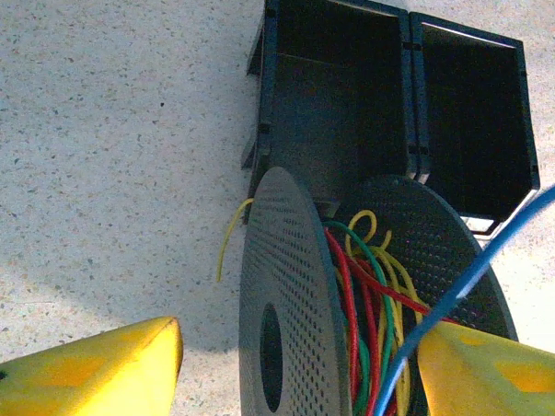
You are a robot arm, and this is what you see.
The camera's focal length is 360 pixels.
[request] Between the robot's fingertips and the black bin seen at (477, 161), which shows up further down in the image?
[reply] The robot's fingertips.
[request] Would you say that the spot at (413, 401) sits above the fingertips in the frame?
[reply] No.
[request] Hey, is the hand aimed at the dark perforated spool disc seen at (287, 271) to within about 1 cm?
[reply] No.
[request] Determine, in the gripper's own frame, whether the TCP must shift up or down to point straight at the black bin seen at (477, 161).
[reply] Down.
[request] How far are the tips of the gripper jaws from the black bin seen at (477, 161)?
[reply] 0.328 m.
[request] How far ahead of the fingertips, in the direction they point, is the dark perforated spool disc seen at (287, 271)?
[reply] 0.058 m.
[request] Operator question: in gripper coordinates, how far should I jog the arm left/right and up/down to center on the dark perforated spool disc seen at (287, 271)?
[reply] Left 0.005 m; down 0.022 m.
